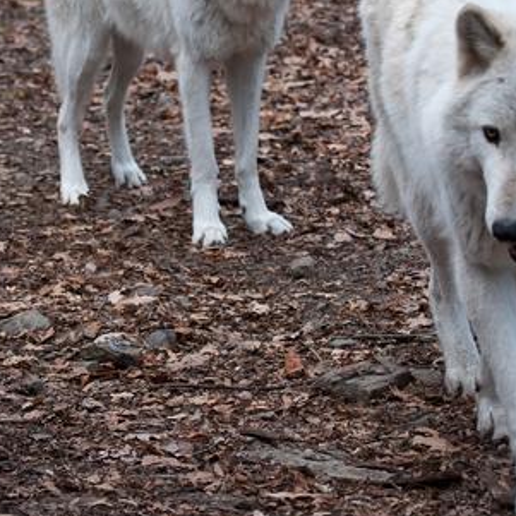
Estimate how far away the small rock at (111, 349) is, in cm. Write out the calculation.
Endpoints: (82, 348), (141, 359)
Actual size: about 23.0 cm
Size in pixels = sqrt((141 - 82)^2 + (359 - 348)^2) = 60 px
Focal length: about 1470 px
Depth = focal length * actual size / size in pixels = 1470 * 23.0 / 60 = 563.5 cm
